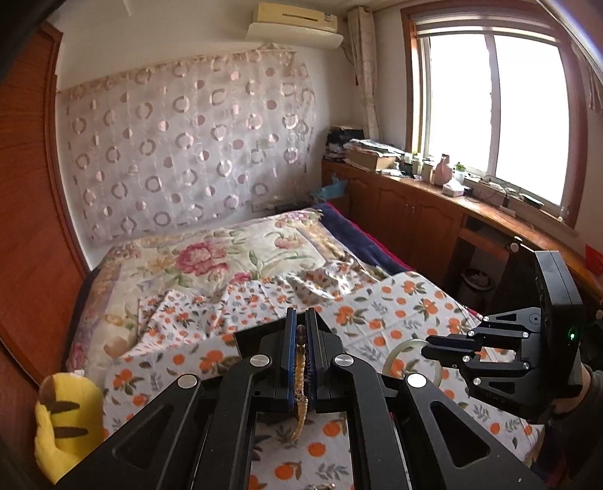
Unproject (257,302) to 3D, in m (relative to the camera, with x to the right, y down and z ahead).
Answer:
(-0.156, 0.205, 0.805)

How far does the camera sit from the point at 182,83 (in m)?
1.367

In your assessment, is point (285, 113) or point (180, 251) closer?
point (180, 251)

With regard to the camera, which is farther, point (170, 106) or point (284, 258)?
point (170, 106)

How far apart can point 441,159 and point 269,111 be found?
1.452 meters

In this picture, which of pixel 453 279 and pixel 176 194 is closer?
pixel 453 279

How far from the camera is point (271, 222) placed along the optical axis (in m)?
1.381

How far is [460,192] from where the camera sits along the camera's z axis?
1225 mm

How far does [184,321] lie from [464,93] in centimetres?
225.2

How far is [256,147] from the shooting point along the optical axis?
1.918 m

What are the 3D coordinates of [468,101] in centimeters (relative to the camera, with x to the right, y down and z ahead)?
(127.2, -112.5, 118.7)

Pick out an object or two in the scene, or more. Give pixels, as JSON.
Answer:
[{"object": "bangle", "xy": [396, 353]}, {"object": "pearl necklace", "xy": [300, 373]}]

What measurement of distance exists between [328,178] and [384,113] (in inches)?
34.46

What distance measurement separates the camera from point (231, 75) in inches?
59.68

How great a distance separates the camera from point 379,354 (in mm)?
322

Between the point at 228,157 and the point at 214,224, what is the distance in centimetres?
63.2

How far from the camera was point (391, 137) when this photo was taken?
6.192 feet

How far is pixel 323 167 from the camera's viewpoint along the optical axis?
2257 mm
